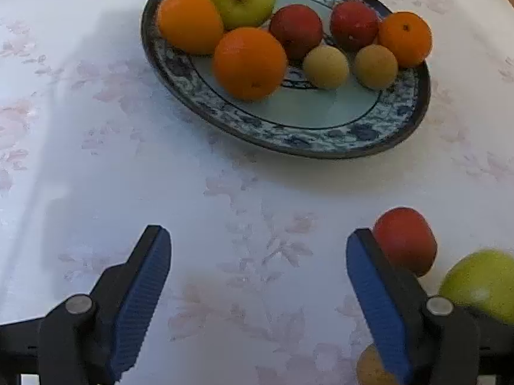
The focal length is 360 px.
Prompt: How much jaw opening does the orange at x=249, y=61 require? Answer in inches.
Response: 1.4 inches

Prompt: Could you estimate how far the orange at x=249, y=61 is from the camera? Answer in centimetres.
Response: 16.2 centimetres

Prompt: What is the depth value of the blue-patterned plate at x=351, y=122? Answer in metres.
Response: 0.189 metres

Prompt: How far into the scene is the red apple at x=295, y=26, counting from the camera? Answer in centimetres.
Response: 18.9 centimetres

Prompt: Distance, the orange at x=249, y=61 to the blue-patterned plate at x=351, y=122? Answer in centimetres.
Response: 6.6 centimetres

